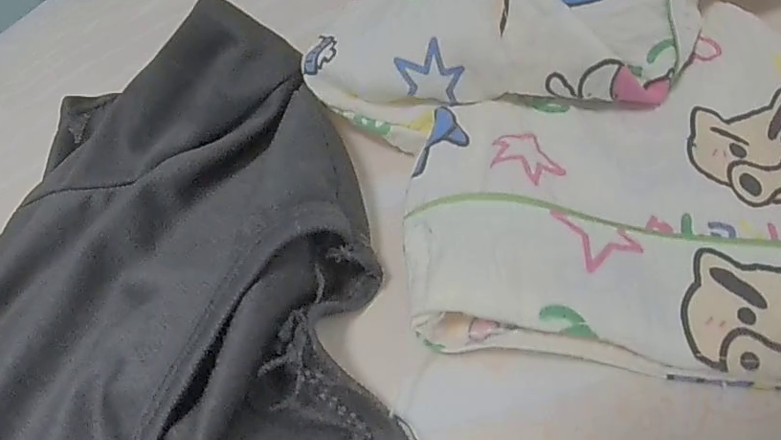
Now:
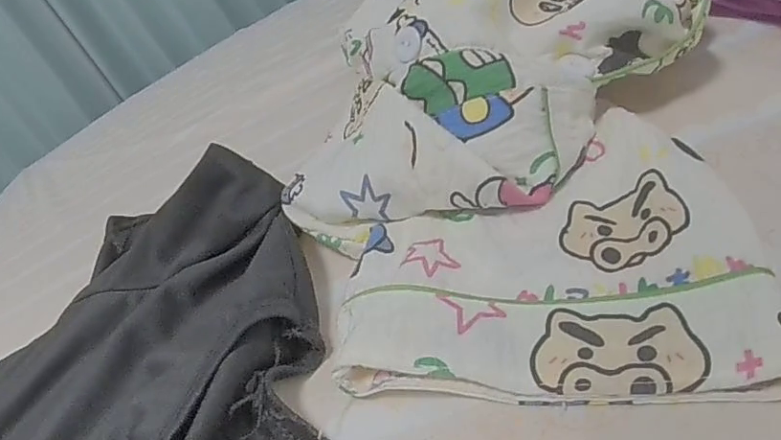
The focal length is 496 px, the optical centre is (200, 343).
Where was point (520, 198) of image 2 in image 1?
[633, 93]
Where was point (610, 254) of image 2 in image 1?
[749, 183]
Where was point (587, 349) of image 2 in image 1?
[748, 310]
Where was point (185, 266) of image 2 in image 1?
[167, 156]
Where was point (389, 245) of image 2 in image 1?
[462, 137]
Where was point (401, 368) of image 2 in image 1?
[518, 319]
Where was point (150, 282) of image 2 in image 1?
[121, 177]
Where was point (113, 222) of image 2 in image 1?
[69, 104]
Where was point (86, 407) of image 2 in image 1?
[45, 348]
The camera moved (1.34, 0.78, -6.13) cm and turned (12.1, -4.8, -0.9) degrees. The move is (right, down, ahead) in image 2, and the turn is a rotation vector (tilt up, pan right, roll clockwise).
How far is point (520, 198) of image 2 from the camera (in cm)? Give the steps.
Match in image 1: (633, 93)
Lens distortion: too large to triangulate
Estimated depth ≈ 17.1 cm
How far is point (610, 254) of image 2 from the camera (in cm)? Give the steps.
Match in image 1: (749, 183)
Lens distortion: too large to triangulate
Estimated depth ≈ 14.3 cm
